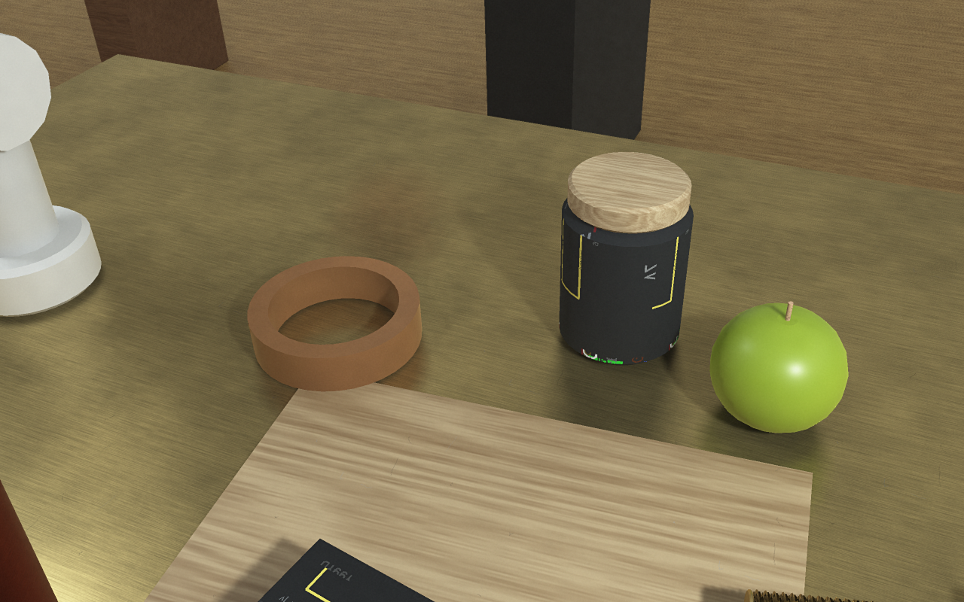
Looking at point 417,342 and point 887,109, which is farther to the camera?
point 887,109

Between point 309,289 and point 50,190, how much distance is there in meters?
0.272

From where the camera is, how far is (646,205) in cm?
47.8

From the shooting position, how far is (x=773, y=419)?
0.464m

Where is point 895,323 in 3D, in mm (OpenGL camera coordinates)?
(244, -14, -561)

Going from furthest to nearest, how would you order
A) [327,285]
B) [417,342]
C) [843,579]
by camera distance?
[327,285], [417,342], [843,579]

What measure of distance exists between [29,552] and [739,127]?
2433 millimetres

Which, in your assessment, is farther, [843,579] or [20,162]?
[20,162]

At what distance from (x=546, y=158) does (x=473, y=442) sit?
0.315 metres

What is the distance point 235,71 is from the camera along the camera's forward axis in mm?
2971

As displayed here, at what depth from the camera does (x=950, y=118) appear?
2568 mm

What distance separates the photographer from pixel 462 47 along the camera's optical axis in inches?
121.39

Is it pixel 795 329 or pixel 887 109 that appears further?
pixel 887 109

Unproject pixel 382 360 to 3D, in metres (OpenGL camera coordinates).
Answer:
(-0.055, -0.033, -0.526)

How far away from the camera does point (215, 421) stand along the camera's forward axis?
1.674 feet

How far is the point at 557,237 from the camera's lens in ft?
2.127

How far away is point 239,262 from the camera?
24.96 inches

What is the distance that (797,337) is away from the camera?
458mm

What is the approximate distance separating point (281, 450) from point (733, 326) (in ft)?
0.786

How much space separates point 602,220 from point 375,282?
16.3cm

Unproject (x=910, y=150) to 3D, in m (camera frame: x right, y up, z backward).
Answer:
(1.096, 0.387, -2.430)

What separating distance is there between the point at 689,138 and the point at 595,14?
0.666 meters

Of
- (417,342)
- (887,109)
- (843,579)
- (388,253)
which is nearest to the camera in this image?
(843,579)
